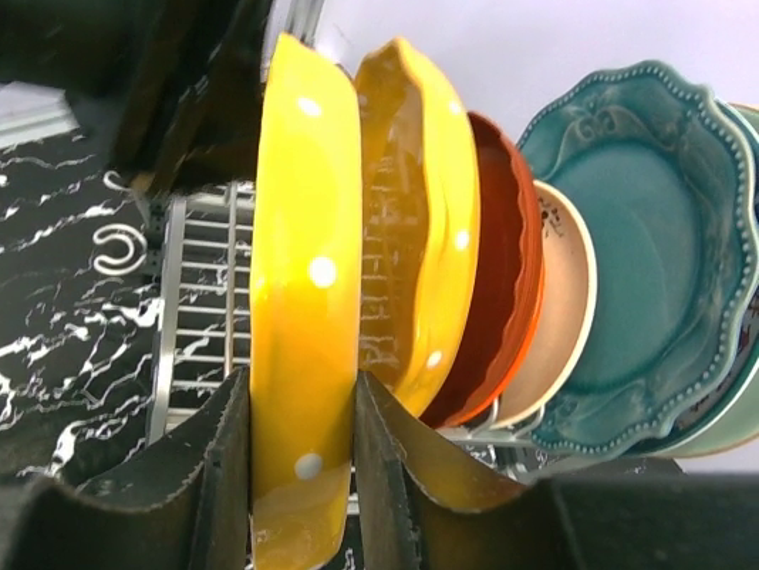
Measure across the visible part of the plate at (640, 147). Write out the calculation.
Physical size ≈ 18.0 cm
Opposite edges: (632, 66), (648, 437)
Size in pixels = √((648 - 632)² + (437 - 66)²) = 371 px
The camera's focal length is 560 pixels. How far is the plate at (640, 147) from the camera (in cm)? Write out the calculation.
Depth = focal length · physical size / size in pixels = 560 · 18.0 / 371 = 27.2 cm
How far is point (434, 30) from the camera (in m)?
0.63
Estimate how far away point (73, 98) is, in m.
0.20
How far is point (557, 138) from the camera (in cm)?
32.3
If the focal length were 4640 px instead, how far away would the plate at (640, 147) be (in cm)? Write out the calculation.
Depth = focal length · physical size / size in pixels = 4640 · 18.0 / 371 = 225.1 cm
